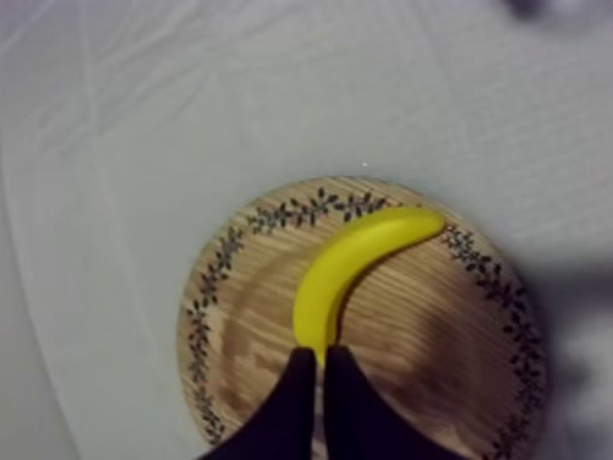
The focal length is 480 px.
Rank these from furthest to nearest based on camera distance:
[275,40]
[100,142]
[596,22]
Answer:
[100,142] > [275,40] > [596,22]

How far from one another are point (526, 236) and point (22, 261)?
59.7 centimetres

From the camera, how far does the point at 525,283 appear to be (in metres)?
0.315

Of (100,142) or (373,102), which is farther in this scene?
(100,142)

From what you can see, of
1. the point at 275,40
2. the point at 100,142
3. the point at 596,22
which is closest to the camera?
the point at 596,22

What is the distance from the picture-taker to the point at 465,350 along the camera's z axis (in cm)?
32.5

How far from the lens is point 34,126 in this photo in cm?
53.3

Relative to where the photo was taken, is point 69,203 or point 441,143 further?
point 69,203

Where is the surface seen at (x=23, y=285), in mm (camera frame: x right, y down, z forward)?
(-386, 75, 561)

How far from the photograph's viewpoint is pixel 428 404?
1.124ft

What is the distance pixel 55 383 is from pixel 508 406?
549 mm

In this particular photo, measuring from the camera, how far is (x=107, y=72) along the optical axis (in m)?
0.468

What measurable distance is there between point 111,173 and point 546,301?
43.0 cm

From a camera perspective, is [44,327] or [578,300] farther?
[44,327]

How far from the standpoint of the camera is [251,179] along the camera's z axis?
1.323 feet

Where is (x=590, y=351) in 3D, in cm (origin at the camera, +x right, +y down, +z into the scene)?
(21.1, 9.0, 29.8)

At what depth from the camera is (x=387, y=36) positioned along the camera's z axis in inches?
13.45

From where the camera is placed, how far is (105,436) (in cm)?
52.3

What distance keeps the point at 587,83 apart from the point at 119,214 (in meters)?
0.450

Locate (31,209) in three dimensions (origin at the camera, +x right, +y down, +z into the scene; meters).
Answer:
(-0.360, -0.027, 0.545)

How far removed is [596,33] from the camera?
27.6 cm

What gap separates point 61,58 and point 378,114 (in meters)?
0.407

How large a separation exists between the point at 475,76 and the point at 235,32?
0.213 meters
